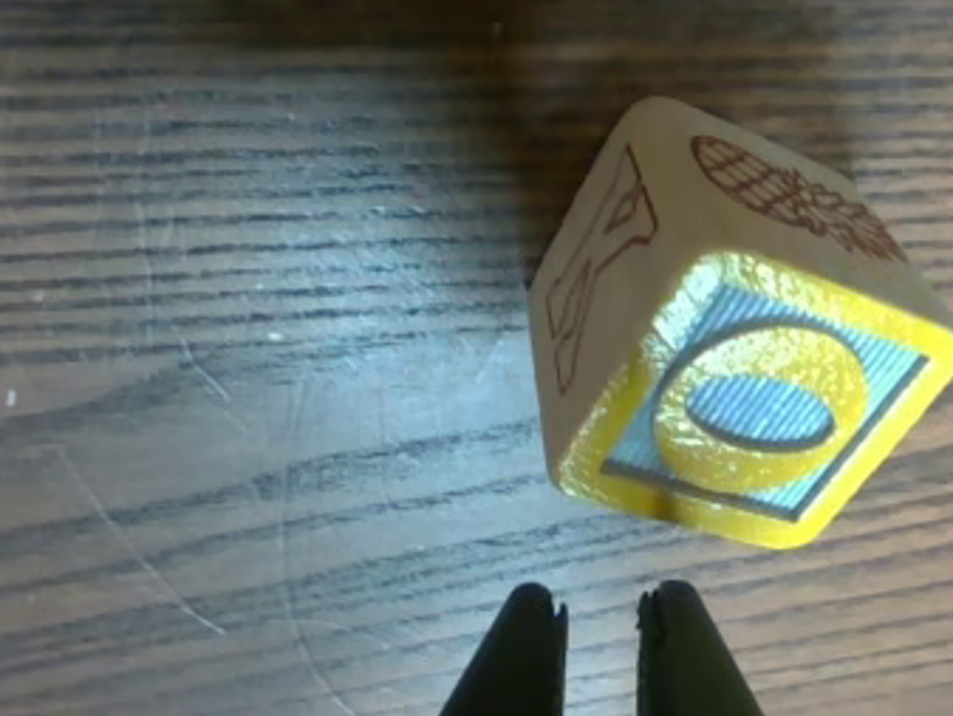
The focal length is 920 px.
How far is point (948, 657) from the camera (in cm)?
16.5
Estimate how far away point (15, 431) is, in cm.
11.1
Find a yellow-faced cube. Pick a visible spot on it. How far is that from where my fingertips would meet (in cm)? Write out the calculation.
Where the fingertips would meet: at (579, 633), depth ≈ 9.5 cm
Yellow-faced cube: at (750, 346), depth ≈ 7.8 cm
Forward = object depth − fingertip depth = 7.8 − 9.5 = -1.7 cm
Right of the fingertips ≈ 1.5 cm
Down from the fingertips ≈ -3.0 cm
Total distance = √(forward² + right² + down²) = √((-1.7)² + 1.5² + (-3.0)²) = 3.8 cm
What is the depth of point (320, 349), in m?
0.110
